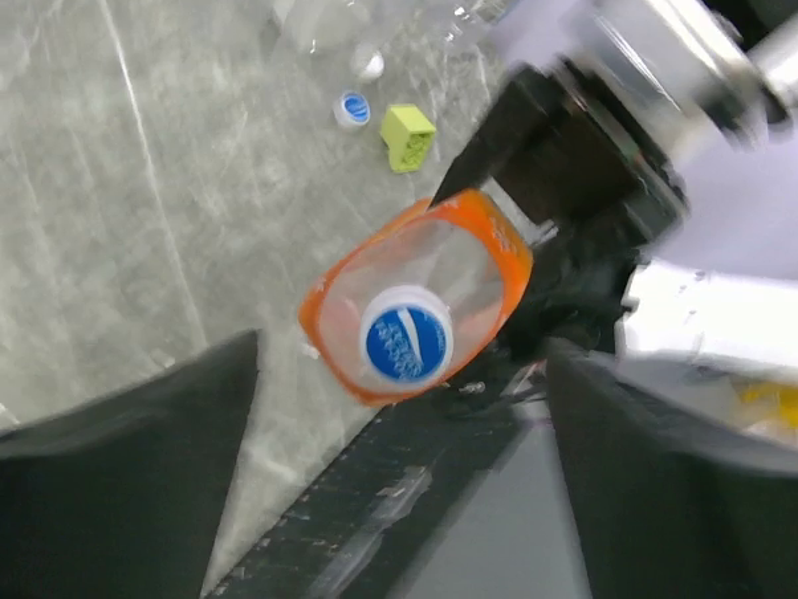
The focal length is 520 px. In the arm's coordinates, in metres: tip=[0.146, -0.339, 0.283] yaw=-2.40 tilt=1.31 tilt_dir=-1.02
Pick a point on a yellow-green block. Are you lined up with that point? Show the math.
Yellow-green block: pixel (406, 137)
Spot straight below the gripper: (387, 351)
Offset right in the picture ≈ 0.128 m
Offset up in the picture ≈ 0.258 m
Picture right, in the arm's axes = (cos(yaw), sin(yaw)) = (cos(-2.40), sin(-2.40)) = (-0.737, -0.675)
Picture up, in the arm's axes = (-sin(yaw), cos(yaw)) = (0.675, -0.737)
Move = offset right × picture right + offset up × picture up = 0.128 × (-0.737, -0.675) + 0.258 × (0.675, -0.737) = (0.080, -0.277) m
Goal = tip + move = (0.146, -0.339) + (0.080, -0.277) = (0.226, -0.616) m
Length of the move = √(0.080² + (-0.277)²) = 0.288 m
Lined up (within 0.02 m)? 0.288 ≥ 0.02, so no
